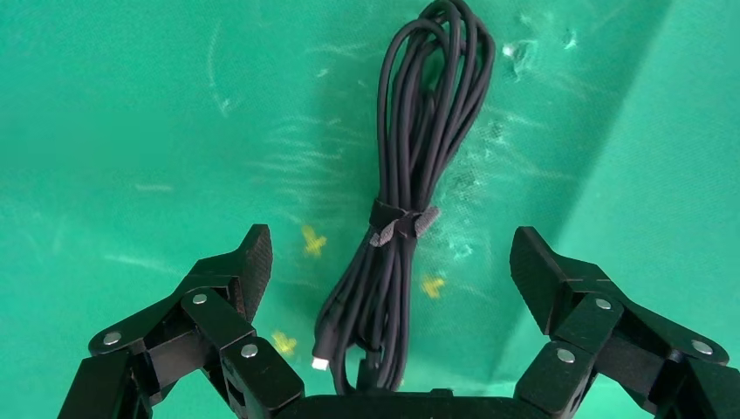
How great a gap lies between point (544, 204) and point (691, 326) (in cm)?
10.2

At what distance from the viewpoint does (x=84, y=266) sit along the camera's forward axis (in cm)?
20.3

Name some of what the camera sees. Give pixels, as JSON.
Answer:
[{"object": "data cable", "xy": [416, 140]}]

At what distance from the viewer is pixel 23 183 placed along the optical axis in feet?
0.640

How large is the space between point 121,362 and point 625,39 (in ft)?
0.716

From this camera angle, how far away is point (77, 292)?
0.207m

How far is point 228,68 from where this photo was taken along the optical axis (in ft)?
0.586

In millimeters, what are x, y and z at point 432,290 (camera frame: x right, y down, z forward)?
(32, 39, 197)

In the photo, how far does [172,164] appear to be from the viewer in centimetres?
18.9

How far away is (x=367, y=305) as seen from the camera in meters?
0.180

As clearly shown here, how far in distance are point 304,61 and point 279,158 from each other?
47 millimetres

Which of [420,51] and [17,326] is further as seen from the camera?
[17,326]

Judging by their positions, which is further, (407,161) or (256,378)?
(407,161)

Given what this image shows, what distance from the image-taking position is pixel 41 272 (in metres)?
0.205

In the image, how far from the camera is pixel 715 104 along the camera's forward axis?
171 mm

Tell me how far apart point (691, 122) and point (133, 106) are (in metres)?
0.264

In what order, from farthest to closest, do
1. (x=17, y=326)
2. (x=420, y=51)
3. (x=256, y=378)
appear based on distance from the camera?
1. (x=17, y=326)
2. (x=420, y=51)
3. (x=256, y=378)

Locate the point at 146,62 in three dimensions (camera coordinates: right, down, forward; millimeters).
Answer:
(-107, -73, 180)
